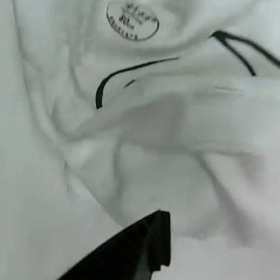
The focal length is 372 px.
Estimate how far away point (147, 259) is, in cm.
11.3
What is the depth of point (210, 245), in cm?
19.7
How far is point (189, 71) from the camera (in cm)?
18.5
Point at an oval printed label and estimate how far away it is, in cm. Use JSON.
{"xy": [131, 20], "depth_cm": 18.7}
